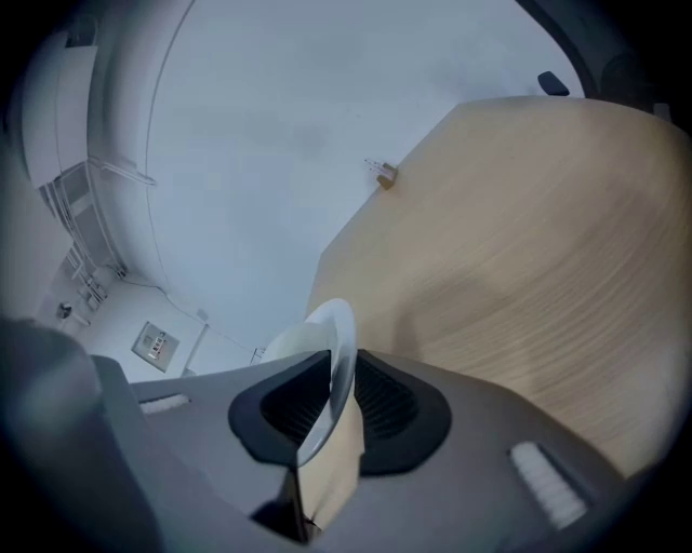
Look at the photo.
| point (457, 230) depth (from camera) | 239mm |
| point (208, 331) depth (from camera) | 1865mm |
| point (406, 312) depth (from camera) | 266mm |
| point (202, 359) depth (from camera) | 1688mm |
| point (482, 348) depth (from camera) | 143mm |
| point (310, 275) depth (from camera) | 1099mm |
